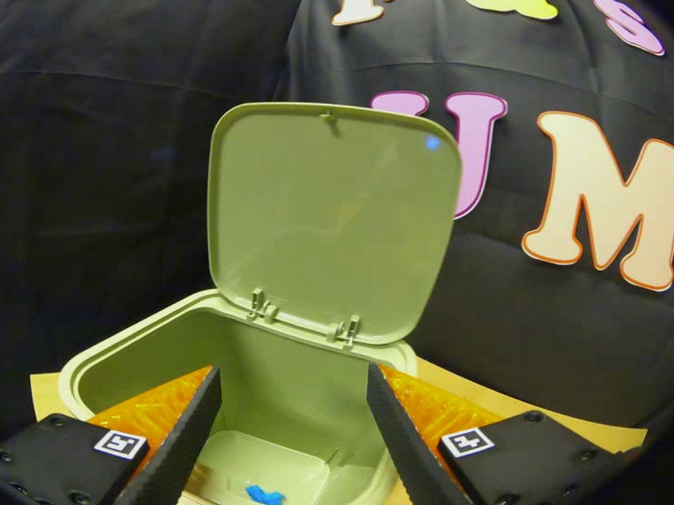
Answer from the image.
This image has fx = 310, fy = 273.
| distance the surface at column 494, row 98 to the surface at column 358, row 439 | 26.1 inches |
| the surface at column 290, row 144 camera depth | 7.5 inches |
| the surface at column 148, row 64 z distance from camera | 18.4 inches |
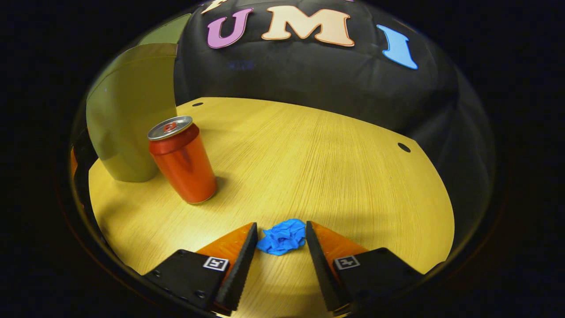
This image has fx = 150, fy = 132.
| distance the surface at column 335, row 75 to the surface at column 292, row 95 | 7.7 inches |
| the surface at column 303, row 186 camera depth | 7.5 inches |
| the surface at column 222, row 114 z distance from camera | 16.0 inches |
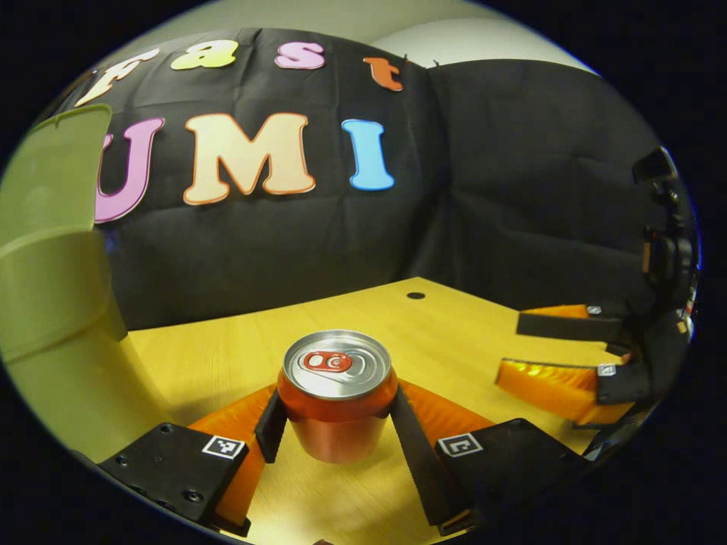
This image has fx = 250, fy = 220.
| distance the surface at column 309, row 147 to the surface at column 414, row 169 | 15.6 inches |
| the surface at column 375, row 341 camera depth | 5.1 inches |
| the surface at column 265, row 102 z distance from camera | 18.7 inches |
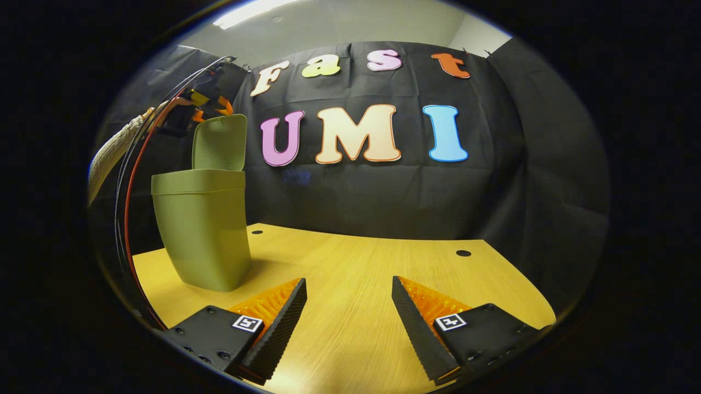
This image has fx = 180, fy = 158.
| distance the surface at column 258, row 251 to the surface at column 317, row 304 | 13.1 inches |
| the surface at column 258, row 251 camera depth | 19.3 inches |
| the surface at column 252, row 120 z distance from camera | 33.4 inches |
